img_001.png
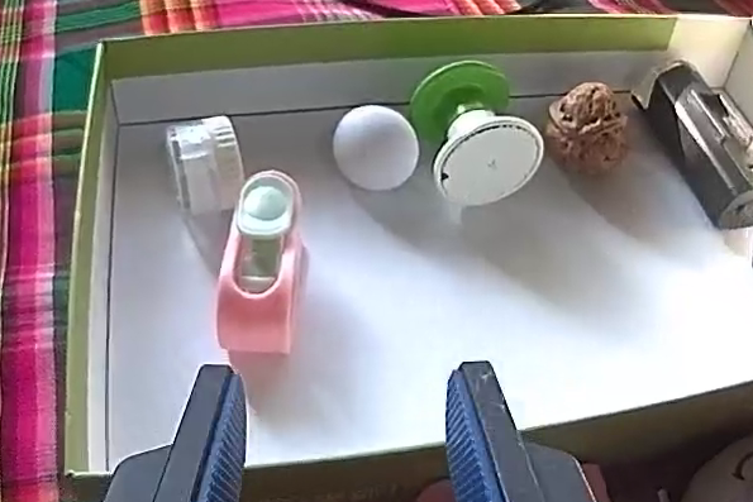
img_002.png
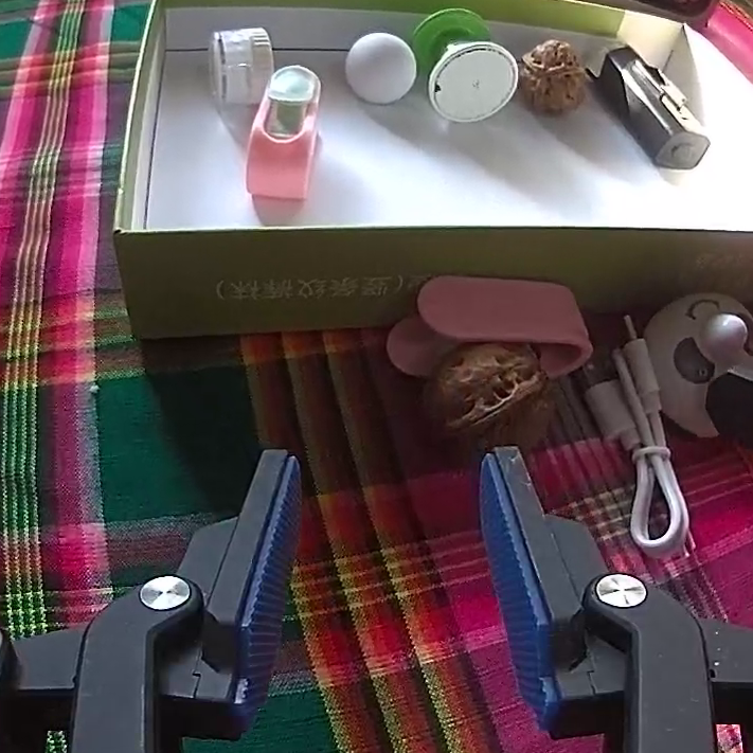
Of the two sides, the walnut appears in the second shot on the right.
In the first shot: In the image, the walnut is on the right.
